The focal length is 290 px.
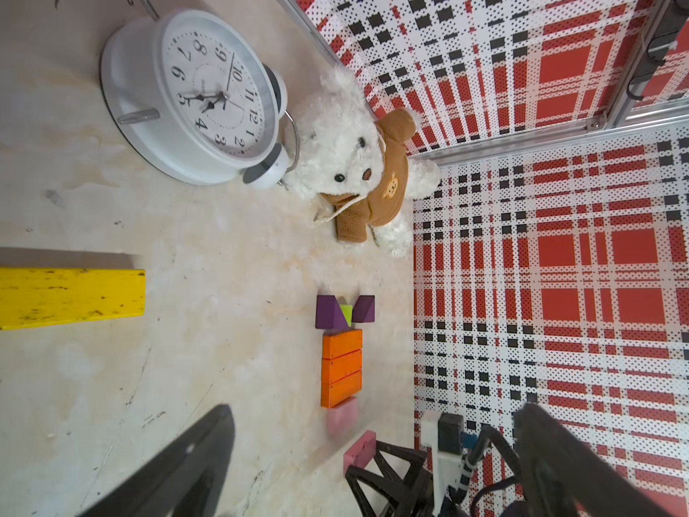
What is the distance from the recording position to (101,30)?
0.209m

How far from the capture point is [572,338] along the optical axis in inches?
23.14

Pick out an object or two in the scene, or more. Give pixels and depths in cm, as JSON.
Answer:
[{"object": "lime stub", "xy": [347, 314], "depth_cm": 43.0}]

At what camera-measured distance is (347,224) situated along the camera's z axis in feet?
1.365

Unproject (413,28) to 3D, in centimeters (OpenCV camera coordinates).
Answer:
(11.0, -34.0, 44.7)

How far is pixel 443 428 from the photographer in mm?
321

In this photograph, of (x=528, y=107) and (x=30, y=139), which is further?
(x=528, y=107)

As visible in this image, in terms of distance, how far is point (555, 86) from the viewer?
51.3 cm

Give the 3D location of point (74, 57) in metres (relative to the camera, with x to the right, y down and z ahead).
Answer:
(-0.166, -0.118, 0.198)

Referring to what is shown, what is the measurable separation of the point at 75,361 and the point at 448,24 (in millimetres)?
564

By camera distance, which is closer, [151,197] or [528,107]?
[151,197]

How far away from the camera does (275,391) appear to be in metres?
0.328

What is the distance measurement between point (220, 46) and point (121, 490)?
0.865ft

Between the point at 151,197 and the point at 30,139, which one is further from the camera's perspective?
the point at 151,197

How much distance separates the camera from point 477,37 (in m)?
0.444

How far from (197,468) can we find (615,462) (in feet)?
2.640

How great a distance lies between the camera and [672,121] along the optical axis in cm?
52.5

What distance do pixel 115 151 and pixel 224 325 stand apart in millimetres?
148
